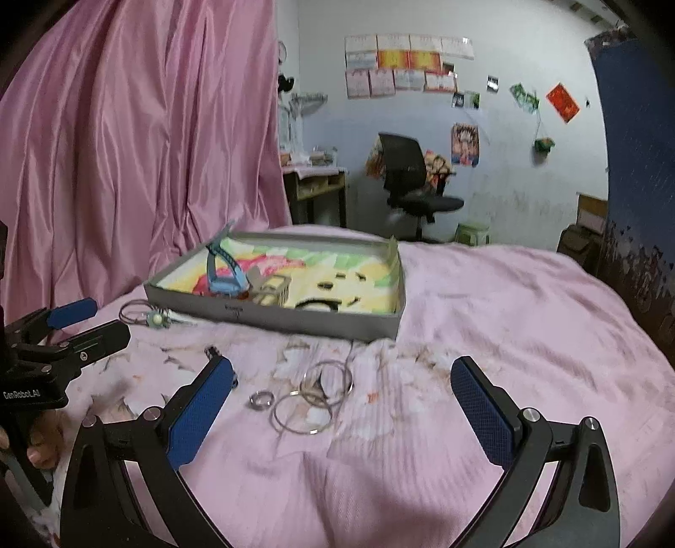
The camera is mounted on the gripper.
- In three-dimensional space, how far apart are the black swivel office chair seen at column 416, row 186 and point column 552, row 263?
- Roughly 158.0 cm in a straight line.
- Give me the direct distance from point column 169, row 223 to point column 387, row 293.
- I'd say 86.9 cm.
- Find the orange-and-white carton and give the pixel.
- No orange-and-white carton in view, so I can't say.
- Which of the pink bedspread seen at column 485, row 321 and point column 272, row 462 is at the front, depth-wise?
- Going with point column 272, row 462.
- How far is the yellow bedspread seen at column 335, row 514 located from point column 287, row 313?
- No yellow bedspread in view, so I can't say.
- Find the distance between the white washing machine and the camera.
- No white washing machine in view, so I can't say.
